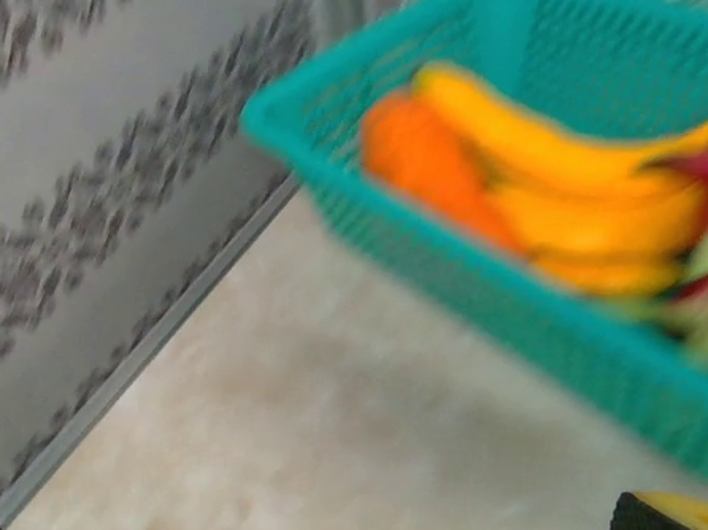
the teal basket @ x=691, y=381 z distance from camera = 8.9 in.
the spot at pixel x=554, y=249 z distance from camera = 14.4 in.
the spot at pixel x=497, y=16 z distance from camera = 19.1 in.
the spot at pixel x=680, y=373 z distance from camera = 9.0 in.
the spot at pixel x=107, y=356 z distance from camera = 16.8 in.
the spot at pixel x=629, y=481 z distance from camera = 12.1 in.
